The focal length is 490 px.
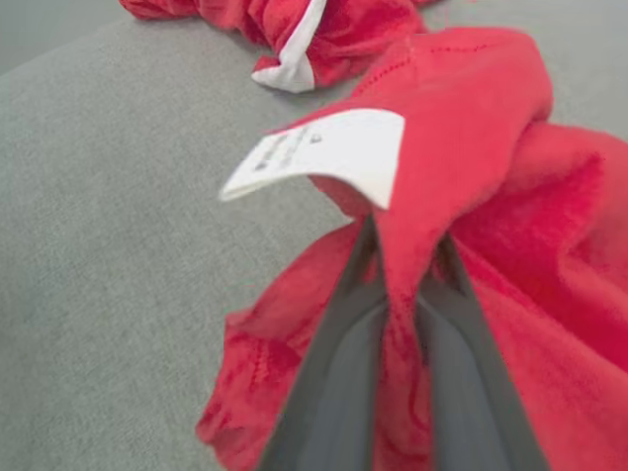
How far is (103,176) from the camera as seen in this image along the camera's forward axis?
0.314 m

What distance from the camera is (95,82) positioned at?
375mm

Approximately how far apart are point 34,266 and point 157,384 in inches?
4.27

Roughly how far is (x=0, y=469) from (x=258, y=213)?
154 mm

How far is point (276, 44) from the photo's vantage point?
0.290 m

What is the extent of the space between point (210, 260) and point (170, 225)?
0.036 m

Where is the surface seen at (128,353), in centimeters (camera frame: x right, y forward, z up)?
(-8.4, 24.7, -5.4)

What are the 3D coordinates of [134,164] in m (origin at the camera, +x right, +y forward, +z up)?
(-0.106, 0.313, 0.043)

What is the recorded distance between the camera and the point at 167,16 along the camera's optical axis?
413 mm

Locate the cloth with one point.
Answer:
[553,240]

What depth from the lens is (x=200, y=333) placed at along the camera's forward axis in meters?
0.240

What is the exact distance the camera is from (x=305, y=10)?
10.54 inches

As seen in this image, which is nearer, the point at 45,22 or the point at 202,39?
the point at 202,39

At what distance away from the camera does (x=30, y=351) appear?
0.262 metres

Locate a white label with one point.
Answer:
(324, 150)

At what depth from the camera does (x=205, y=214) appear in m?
0.278

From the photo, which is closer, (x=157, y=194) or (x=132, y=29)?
(x=157, y=194)

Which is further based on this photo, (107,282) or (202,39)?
(202,39)
